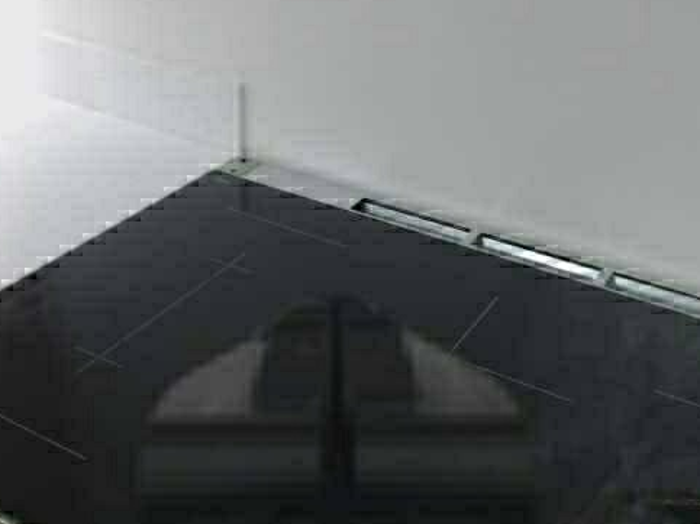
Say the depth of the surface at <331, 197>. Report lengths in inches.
About 37.6 inches.
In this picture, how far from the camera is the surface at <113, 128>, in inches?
About 41.5 inches.
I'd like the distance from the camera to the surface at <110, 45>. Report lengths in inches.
About 39.5 inches.
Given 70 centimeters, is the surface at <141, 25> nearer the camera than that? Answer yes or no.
No.
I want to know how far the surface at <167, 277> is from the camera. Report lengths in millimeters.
About 817 millimeters.
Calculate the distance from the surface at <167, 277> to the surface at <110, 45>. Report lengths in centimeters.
About 31.4 centimeters.
